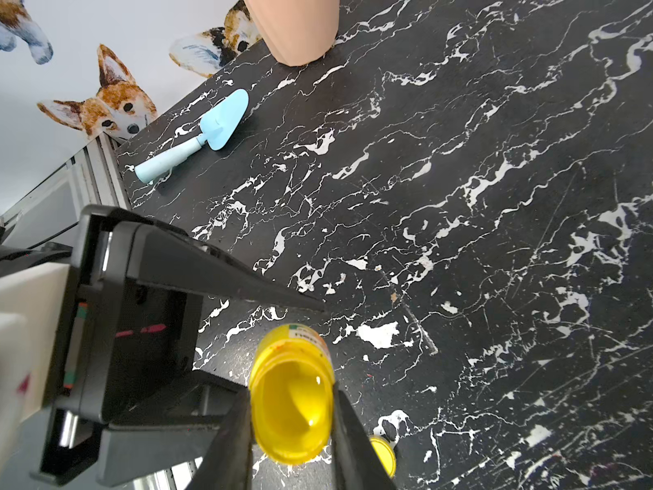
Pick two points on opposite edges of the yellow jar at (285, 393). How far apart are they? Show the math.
True span ~ 2.7 cm
Edge pixels: (250, 391), (332, 396)
Span in the image = sqrt((332 - 250)**2 + (396 - 391)**2) = 82 px
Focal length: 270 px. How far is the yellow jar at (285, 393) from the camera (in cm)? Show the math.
Distance = focal length * true span / span in the image = 270 * 2.7 / 82 = 8.9 cm
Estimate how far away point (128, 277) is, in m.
0.104
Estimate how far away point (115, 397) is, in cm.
10.5
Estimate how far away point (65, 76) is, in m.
0.415
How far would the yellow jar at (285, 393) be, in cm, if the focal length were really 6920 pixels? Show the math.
Distance = focal length * true span / span in the image = 6920 * 2.7 / 82 = 227.9 cm
